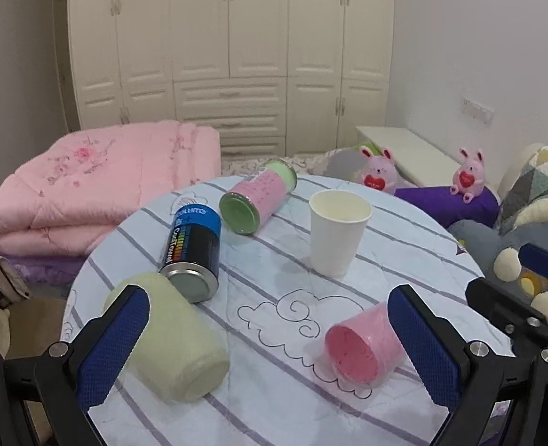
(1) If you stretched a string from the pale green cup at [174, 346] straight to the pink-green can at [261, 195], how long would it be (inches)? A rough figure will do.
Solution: Approx. 10 inches
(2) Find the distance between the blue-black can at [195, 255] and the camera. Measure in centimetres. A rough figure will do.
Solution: Approx. 29 centimetres
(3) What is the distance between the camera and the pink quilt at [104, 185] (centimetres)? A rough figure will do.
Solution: Approx. 85 centimetres
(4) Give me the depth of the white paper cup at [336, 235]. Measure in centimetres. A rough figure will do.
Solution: Approx. 30 centimetres
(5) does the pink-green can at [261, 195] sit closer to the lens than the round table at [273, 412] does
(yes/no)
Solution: No
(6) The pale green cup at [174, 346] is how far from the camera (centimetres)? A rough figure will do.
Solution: Approx. 19 centimetres
